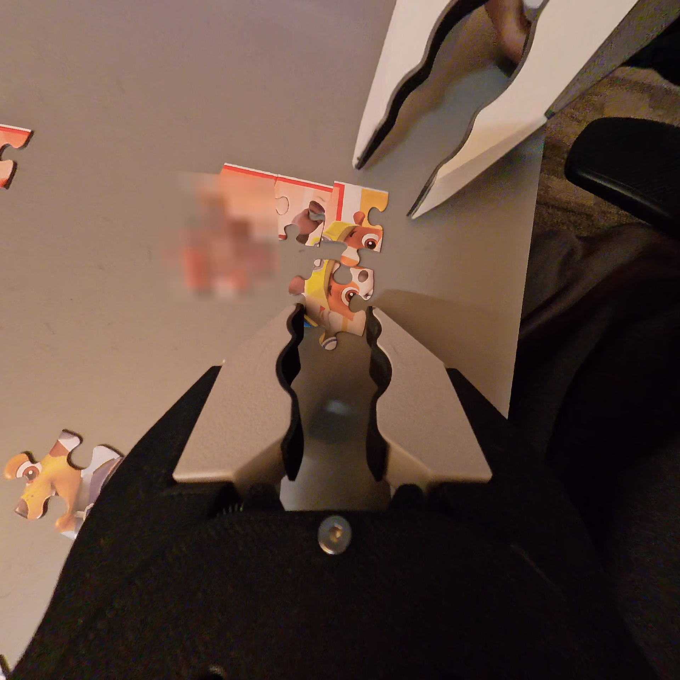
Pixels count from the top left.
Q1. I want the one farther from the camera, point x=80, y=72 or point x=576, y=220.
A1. Point x=576, y=220

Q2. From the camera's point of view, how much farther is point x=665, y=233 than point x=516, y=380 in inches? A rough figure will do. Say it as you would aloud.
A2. Two inches

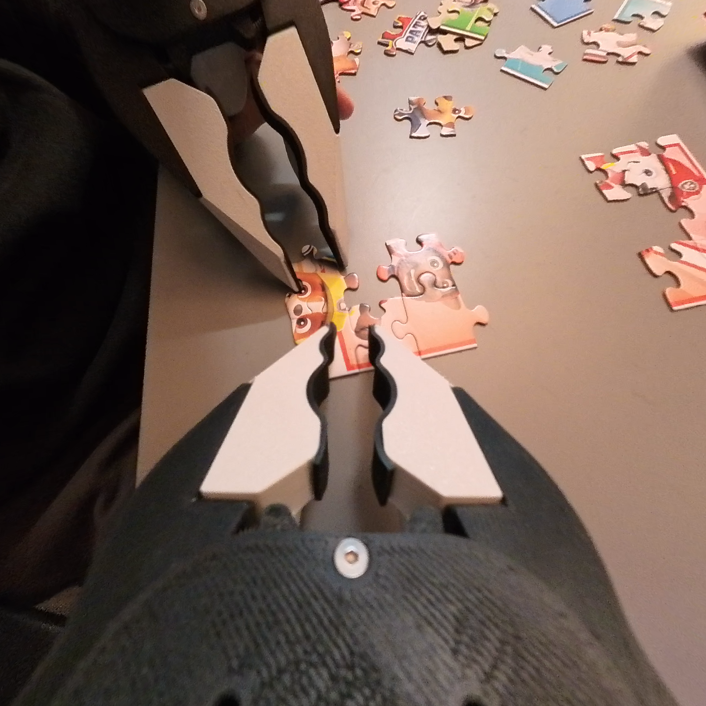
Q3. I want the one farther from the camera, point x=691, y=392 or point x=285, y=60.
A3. Point x=691, y=392

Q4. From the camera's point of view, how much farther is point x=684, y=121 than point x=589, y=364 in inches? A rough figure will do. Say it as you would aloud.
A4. Two inches

